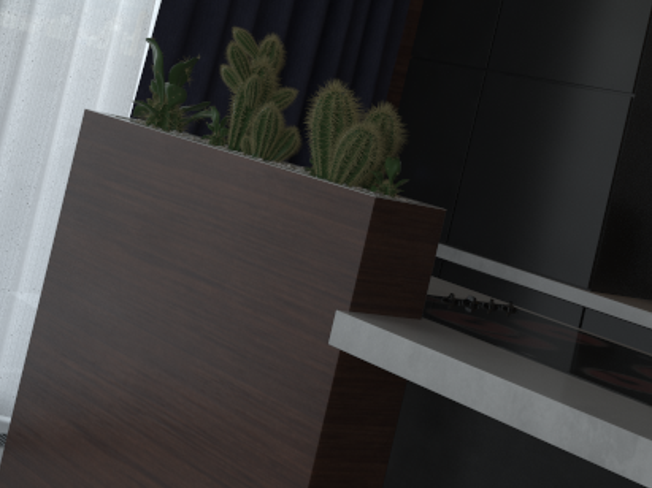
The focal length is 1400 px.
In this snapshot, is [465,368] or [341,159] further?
[341,159]

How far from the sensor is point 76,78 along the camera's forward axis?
4.04m

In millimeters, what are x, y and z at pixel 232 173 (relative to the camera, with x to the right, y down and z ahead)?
(-184, -139, 2760)

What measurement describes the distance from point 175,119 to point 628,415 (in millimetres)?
1359

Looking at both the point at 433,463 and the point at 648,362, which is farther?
the point at 648,362

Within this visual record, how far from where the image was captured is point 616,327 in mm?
3909

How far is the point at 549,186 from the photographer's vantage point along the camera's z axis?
4.13 m

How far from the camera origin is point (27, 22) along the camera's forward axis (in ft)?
12.7

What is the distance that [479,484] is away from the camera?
243 centimetres

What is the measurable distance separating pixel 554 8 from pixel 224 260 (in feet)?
6.06

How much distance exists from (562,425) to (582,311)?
1.99 meters

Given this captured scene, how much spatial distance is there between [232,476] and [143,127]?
0.80m

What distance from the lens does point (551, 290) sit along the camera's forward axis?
13.3ft

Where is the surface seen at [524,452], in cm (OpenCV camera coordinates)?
(32, 34, 237)

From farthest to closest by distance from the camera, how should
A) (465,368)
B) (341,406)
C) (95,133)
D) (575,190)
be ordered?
(575,190)
(95,133)
(341,406)
(465,368)

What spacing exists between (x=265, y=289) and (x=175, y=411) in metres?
0.35

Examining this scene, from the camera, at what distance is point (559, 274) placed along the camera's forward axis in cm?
407

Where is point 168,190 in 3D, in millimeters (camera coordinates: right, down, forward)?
(-327, -111, 2918)

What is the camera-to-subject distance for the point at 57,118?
13.2 feet

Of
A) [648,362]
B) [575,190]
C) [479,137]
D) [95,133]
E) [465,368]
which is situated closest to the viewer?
[465,368]

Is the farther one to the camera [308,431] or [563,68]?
[563,68]

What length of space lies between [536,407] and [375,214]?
1.67ft

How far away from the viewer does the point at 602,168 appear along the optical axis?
4.00 m
